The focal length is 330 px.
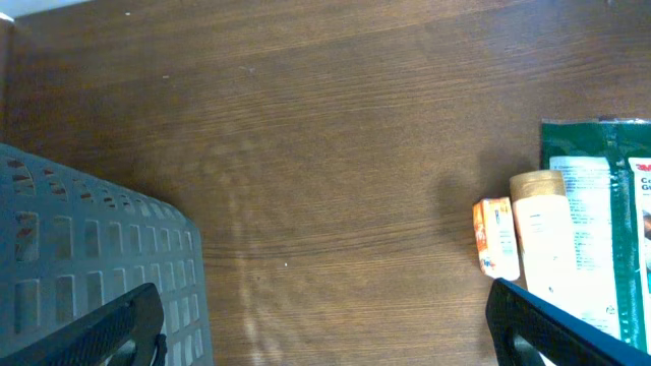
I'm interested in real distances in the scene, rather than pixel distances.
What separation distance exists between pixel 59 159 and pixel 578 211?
656 mm

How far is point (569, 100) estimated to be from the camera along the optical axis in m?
0.36

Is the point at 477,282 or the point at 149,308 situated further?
the point at 477,282

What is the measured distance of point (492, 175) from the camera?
1.201 feet

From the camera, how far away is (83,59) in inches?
19.25

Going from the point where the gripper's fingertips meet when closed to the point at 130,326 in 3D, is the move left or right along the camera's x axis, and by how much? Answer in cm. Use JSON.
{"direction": "left", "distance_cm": 4.7}

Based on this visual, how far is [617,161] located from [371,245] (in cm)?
27.0

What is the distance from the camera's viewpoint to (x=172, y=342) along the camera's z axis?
0.29m

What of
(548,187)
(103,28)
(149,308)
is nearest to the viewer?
(149,308)

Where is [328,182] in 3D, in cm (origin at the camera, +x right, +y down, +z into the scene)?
(0.2, -0.2, 39.6)

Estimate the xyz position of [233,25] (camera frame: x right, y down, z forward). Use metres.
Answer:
(-0.128, -0.218, 0.454)

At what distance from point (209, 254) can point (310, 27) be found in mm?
319

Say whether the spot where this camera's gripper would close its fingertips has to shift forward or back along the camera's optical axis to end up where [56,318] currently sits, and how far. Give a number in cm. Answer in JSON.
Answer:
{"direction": "forward", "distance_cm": 8.7}

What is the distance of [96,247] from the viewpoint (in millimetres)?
224

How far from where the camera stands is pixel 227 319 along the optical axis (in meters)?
0.39

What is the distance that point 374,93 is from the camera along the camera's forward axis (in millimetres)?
404

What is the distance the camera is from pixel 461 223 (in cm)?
36.3

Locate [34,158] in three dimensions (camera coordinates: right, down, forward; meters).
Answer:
(-0.195, -0.017, 0.218)

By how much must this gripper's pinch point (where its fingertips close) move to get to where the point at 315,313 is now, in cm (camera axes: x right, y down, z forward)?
(-1.1, 11.3, 27.8)

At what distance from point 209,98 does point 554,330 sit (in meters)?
0.45

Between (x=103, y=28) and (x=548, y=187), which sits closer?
(x=548, y=187)

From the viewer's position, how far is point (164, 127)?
0.45m

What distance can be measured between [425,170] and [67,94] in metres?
0.52

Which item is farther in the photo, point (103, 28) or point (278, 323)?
point (103, 28)

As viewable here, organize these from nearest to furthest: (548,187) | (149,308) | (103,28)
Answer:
(149,308)
(548,187)
(103,28)

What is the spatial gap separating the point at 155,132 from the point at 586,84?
1.743 feet

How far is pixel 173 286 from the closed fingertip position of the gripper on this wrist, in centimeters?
26.9
